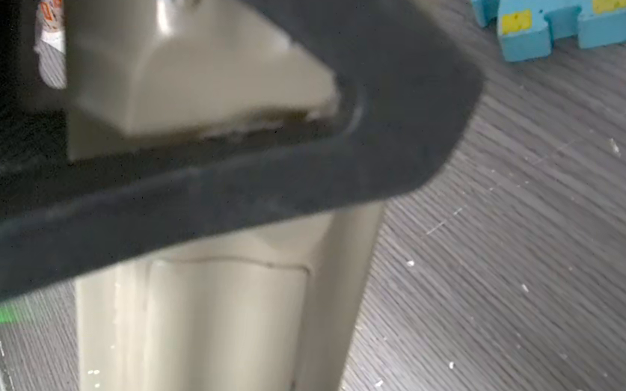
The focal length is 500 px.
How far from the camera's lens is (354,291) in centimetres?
8.2

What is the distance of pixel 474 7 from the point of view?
0.660ft

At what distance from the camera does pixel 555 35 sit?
19.5 centimetres

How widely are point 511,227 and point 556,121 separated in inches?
1.45

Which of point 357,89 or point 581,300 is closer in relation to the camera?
point 357,89

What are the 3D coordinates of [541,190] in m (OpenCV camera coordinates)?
(0.073, -0.001, 0.189)

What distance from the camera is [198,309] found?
2.81 inches

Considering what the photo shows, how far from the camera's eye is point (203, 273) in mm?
69

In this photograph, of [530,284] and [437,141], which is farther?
[530,284]

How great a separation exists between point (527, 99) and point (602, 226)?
4.7 centimetres

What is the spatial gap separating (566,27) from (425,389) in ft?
0.407

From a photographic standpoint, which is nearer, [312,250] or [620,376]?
[312,250]

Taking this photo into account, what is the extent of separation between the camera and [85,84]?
0.060 m

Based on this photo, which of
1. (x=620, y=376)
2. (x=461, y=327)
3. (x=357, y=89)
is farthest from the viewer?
(x=461, y=327)

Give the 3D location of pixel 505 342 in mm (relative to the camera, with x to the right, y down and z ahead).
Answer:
(61, 46, 181)

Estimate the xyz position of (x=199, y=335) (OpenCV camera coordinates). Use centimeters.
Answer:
(-1.7, 2.0, 7.3)

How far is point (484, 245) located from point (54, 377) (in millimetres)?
237

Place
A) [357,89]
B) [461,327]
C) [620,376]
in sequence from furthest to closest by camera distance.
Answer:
[461,327] → [620,376] → [357,89]

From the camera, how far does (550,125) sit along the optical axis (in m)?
0.194

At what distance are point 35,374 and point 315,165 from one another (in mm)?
293

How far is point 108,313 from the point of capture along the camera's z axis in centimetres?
7.3

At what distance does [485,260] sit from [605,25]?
3.06 inches

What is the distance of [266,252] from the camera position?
0.231 feet
